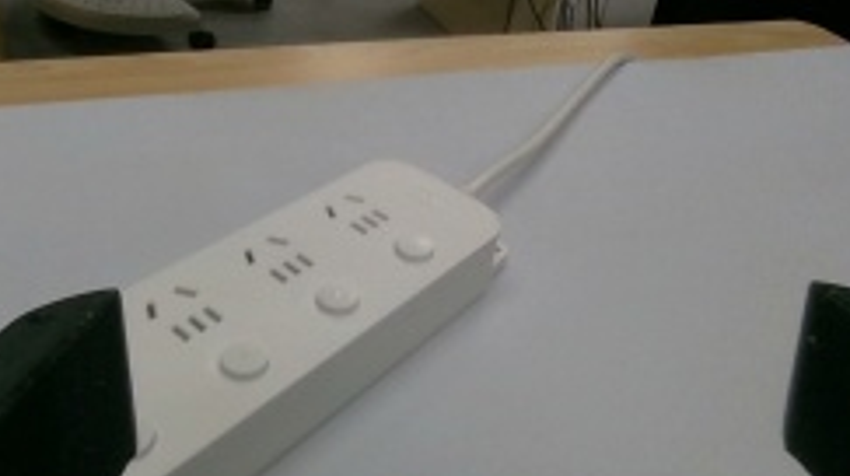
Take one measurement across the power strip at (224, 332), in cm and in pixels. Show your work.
Physical size ≈ 7.4 cm
Edge pixels: (172, 266), (307, 436)
Size in pixels = √((307 − 172)² + (436 − 266)²) = 217 px
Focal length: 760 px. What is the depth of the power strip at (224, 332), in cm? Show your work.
Distance from the camera = focal length × physical size ÷ size in pixels = 760 × 7.4 ÷ 217 = 25.9 cm
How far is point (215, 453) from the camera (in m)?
0.21
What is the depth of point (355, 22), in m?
1.98
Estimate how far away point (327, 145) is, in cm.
39.1
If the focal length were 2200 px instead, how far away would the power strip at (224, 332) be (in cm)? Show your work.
Distance from the camera = focal length × physical size ÷ size in pixels = 2200 × 7.4 ÷ 217 = 75.0 cm
